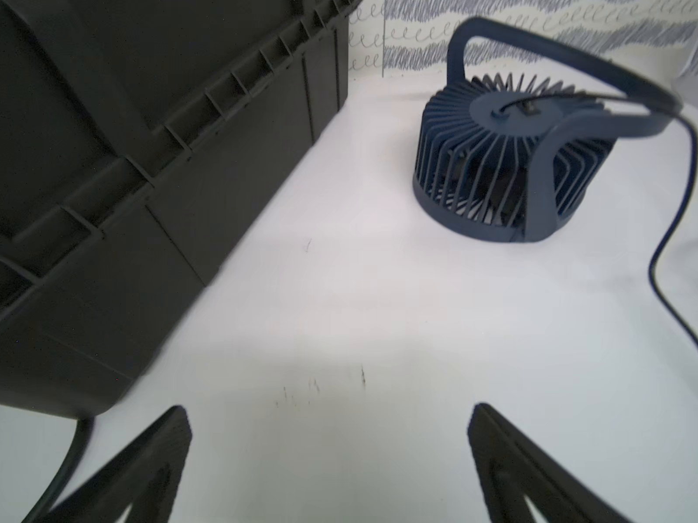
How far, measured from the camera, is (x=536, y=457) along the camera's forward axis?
0.242 feet

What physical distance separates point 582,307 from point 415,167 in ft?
0.488

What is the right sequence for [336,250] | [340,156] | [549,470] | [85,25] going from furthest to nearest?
[340,156] > [336,250] > [85,25] > [549,470]

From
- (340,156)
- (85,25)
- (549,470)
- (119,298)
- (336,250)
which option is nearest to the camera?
(549,470)

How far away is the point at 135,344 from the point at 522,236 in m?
0.258

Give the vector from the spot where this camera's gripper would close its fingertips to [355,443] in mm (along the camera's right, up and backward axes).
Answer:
(9, -41, -60)

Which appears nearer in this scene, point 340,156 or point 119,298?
point 119,298

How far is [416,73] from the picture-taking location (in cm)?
40.6

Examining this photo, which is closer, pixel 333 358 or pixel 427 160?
pixel 333 358

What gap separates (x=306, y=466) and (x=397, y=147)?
266 millimetres

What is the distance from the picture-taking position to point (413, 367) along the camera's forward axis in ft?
0.581

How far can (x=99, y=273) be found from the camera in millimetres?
124

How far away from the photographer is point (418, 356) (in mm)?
181

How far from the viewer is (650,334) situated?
18.2 centimetres

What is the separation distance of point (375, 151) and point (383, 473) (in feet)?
0.830

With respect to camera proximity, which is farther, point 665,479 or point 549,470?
point 665,479

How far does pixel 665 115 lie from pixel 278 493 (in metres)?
0.263

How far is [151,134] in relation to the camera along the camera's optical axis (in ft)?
0.426

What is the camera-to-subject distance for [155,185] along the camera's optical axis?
0.131m

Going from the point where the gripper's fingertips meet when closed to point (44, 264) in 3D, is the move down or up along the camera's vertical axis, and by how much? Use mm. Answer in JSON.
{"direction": "up", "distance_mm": 47}

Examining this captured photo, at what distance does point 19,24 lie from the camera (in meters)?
0.083

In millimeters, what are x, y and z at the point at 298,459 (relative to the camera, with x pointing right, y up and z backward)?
(-27, -96, -153)

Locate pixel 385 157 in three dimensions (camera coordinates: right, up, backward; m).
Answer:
(0.035, 0.097, -0.293)

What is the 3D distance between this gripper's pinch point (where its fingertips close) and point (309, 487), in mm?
77

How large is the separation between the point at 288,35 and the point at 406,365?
0.764 feet

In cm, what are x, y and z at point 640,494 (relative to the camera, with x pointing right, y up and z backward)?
(12.9, -9.7, -14.1)

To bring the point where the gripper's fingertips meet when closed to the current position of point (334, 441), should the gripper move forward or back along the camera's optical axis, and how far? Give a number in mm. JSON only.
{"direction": "forward", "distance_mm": 61}
